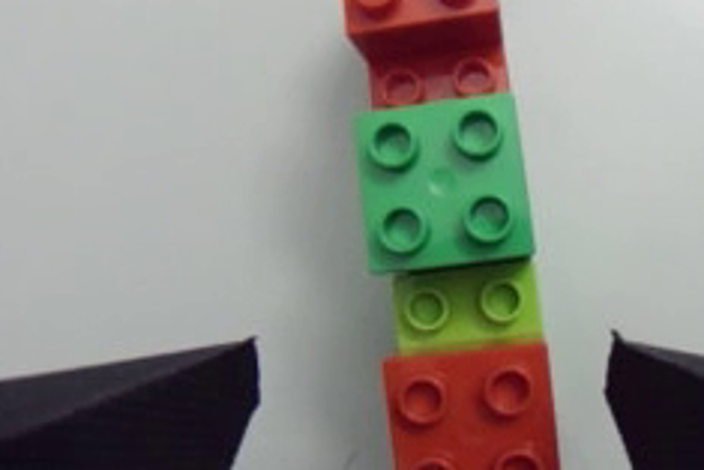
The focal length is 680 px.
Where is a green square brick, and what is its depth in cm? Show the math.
Location: (441, 160)
Endpoints: (360, 194), (523, 173)
Apparent span = √((523 - 360)² + (194 - 173)²) = 164 px
Actual span ≈ 3.1 cm
Distance = focal length × actual span / apparent span = 680 × 3.1 / 164 = 12.9 cm
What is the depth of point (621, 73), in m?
0.20
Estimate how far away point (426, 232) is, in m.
0.12
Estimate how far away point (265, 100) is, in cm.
21.6
